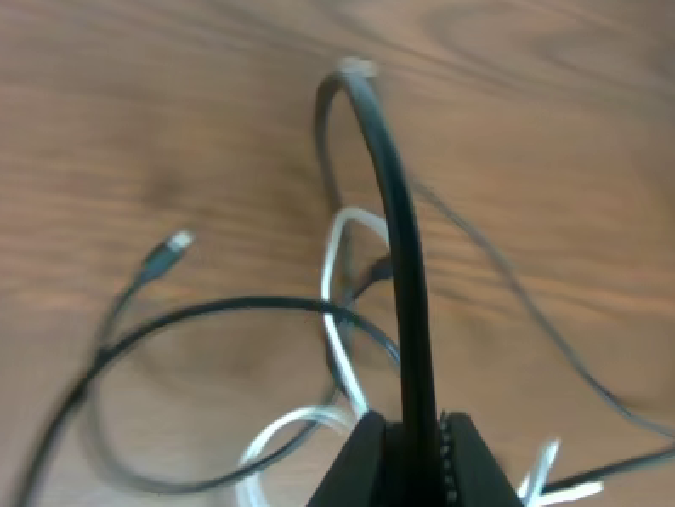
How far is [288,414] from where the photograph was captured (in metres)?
0.366

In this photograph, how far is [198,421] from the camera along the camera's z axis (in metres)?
0.355

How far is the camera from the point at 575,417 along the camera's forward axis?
40.5 centimetres

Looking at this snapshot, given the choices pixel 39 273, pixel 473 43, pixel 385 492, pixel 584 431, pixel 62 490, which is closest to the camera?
pixel 385 492

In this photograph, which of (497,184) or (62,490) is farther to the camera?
(497,184)

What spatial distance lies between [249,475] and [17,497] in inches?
4.80

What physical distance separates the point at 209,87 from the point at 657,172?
0.396 meters

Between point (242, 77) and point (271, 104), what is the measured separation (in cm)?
2.8

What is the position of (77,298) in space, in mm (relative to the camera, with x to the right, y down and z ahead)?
(-155, 27, 359)

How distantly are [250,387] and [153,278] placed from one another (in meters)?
0.093

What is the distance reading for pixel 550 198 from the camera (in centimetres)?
44.7

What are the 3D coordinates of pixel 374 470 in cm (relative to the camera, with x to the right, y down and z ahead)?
(0.5, 2.9, 7.3)

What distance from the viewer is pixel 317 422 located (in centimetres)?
36.8

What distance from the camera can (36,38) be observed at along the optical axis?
392 mm

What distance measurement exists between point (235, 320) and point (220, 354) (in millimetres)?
23

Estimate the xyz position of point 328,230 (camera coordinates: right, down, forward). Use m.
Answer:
(-0.005, -0.016, 0.401)

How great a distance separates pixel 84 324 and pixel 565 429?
0.339m

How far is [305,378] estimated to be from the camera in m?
0.374

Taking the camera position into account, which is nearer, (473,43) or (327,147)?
(327,147)

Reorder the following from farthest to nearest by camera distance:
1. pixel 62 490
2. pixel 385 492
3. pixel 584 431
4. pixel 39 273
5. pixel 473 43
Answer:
pixel 473 43 → pixel 584 431 → pixel 39 273 → pixel 62 490 → pixel 385 492

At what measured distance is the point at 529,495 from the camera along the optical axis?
1.259 ft

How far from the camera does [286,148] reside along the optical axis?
40.9cm

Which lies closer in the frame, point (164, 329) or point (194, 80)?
point (164, 329)
